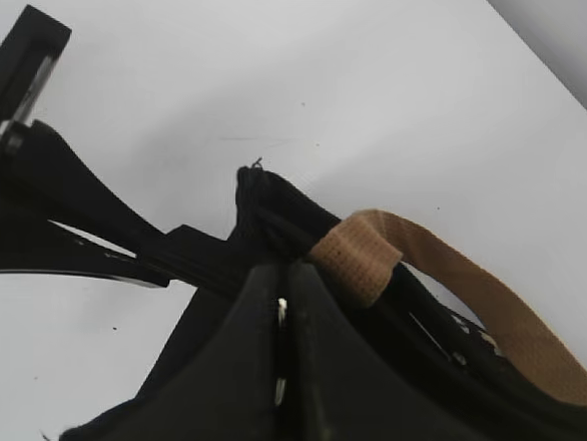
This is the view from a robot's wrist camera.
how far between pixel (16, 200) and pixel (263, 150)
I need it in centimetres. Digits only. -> 21.4
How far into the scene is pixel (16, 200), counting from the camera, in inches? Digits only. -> 6.6
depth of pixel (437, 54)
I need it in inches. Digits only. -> 15.1
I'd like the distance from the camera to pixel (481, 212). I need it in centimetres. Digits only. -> 35.6
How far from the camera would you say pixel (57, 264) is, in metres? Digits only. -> 0.178
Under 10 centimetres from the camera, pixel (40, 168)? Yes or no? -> No
